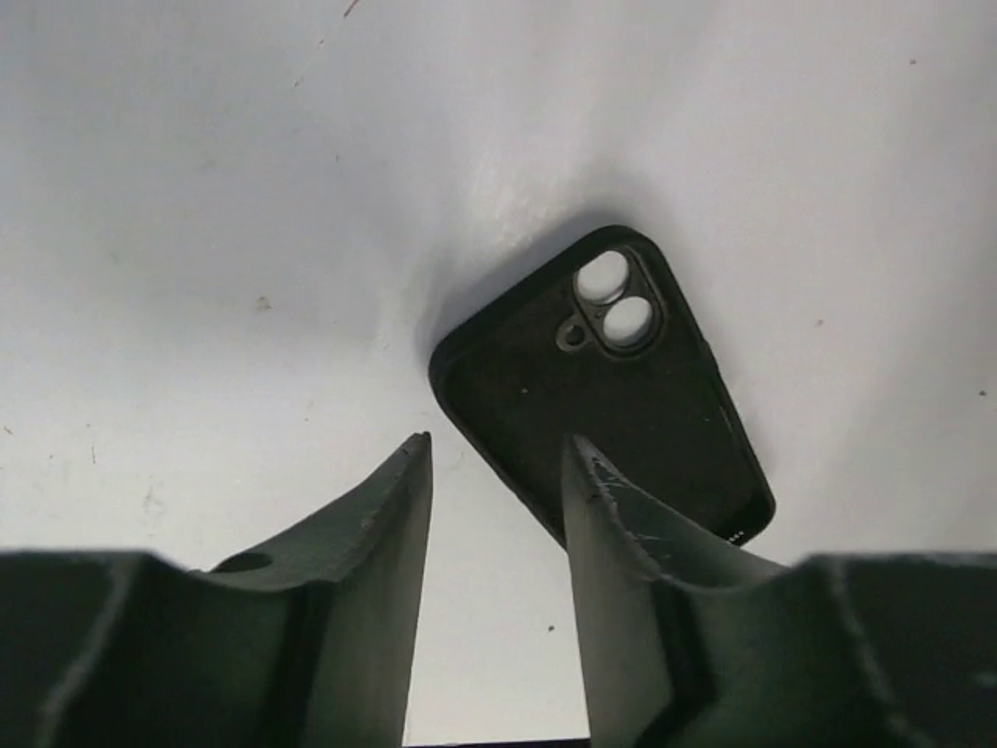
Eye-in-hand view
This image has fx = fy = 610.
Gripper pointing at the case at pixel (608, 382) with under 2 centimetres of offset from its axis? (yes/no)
no
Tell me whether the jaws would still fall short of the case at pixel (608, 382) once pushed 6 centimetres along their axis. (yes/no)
no
